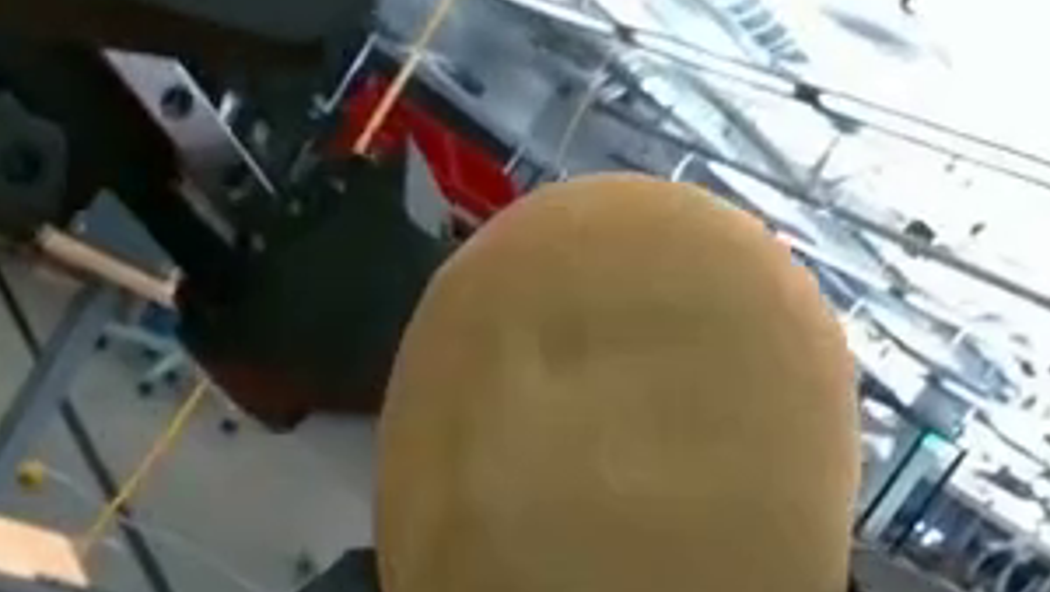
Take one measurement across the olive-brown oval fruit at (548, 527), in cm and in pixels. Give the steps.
True size ≈ 3.9 cm
Opposite edges: (375, 514), (850, 552)
Apparent size = √((850 − 375)² + (552 − 514)²) = 477 px
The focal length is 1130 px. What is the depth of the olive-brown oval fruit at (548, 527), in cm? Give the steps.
Depth = focal length × true size / apparent size = 1130 × 3.9 / 477 = 9.2 cm
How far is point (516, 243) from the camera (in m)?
0.096
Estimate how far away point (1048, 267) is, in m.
4.450
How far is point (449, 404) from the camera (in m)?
0.094
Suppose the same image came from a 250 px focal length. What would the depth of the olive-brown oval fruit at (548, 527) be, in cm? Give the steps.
Depth = focal length × true size / apparent size = 250 × 3.9 / 477 = 2.0 cm
